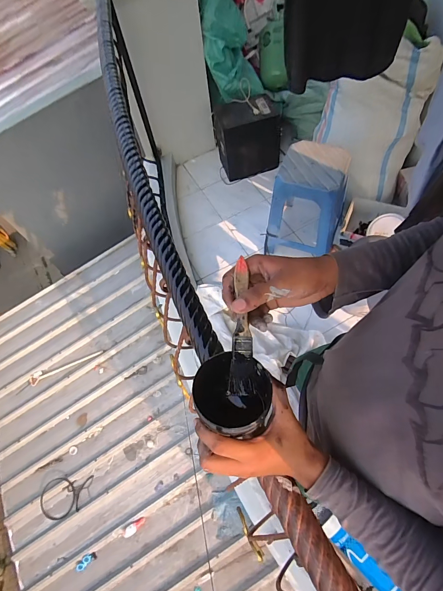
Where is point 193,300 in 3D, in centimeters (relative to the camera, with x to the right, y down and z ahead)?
(-4.8, 1.3, 57.1)

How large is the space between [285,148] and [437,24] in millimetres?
949

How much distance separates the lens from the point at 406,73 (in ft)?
4.421

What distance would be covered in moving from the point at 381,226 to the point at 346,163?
1.071 ft

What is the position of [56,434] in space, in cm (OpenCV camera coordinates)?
(-130.8, 112.3, 245.4)

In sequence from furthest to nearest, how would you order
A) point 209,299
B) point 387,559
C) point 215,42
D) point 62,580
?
1. point 62,580
2. point 215,42
3. point 209,299
4. point 387,559

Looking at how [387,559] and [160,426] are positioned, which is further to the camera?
[160,426]

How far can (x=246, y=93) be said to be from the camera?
1966 mm

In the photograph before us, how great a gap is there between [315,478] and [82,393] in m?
2.634

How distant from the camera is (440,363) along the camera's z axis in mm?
238

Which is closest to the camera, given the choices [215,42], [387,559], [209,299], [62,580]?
[387,559]

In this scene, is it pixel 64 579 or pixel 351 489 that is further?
pixel 64 579

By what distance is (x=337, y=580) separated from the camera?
327mm

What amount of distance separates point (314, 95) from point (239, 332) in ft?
6.804

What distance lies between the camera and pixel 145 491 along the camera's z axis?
212.6cm

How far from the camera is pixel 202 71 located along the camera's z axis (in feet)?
5.991

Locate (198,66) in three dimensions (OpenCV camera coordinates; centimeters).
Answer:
(-10.7, -118.8, 180.3)

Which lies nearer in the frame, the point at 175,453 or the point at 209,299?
the point at 209,299

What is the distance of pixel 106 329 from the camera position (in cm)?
275.4

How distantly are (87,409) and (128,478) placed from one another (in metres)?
0.645

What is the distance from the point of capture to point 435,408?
0.730 feet

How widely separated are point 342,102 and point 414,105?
0.343 m

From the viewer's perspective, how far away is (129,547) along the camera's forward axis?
1961mm
